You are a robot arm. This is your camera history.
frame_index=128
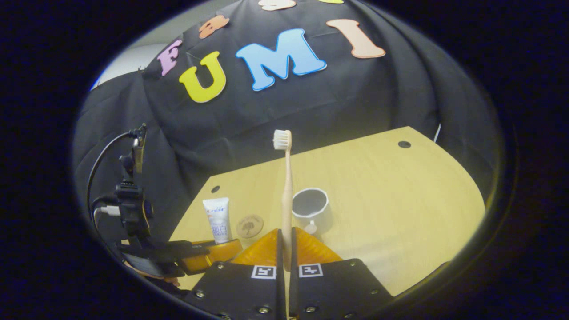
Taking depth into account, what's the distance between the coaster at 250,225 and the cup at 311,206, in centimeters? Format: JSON {"value_cm": 19.5}
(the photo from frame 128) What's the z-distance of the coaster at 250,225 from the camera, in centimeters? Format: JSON {"value_cm": 37.5}
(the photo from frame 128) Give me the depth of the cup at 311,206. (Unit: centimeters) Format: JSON {"value_cm": 32.4}
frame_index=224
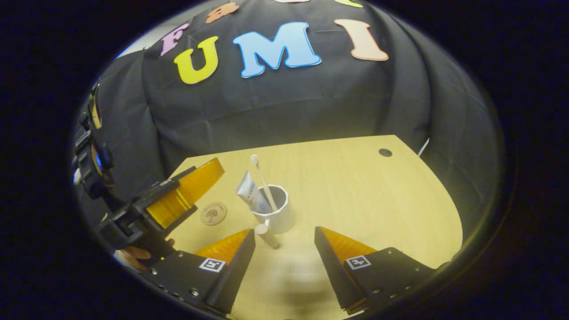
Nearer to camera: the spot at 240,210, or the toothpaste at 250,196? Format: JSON {"value": "toothpaste at 250,196"}
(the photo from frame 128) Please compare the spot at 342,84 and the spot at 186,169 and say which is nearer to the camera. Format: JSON {"value": "spot at 342,84"}
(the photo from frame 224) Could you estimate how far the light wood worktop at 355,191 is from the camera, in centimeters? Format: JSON {"value_cm": 34.4}
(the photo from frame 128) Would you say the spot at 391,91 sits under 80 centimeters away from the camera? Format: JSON {"value": true}
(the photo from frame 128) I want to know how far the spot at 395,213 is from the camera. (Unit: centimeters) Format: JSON {"value_cm": 24.0}
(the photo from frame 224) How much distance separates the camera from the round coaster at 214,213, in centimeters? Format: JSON {"value_cm": 36.1}
